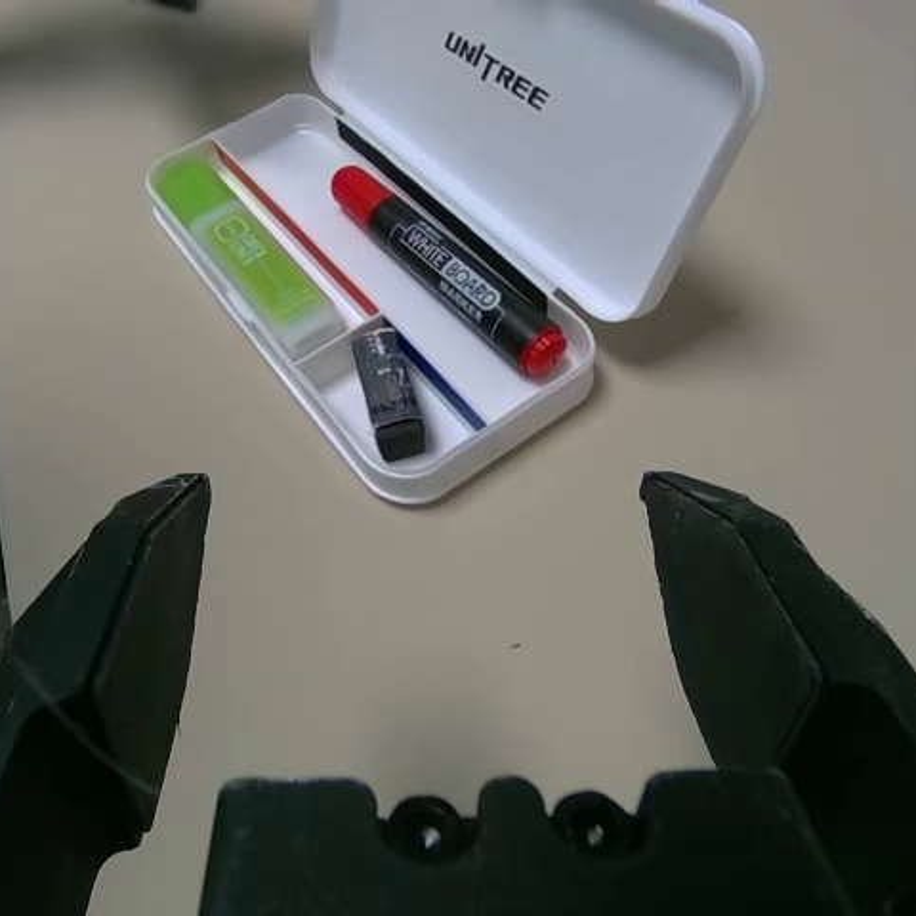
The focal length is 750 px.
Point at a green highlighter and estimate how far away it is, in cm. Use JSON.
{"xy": [285, 296], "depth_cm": 27.0}
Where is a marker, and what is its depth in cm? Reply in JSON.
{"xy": [529, 342], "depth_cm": 23.9}
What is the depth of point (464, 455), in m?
0.23
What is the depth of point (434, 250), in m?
0.27
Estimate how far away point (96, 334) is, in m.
0.29
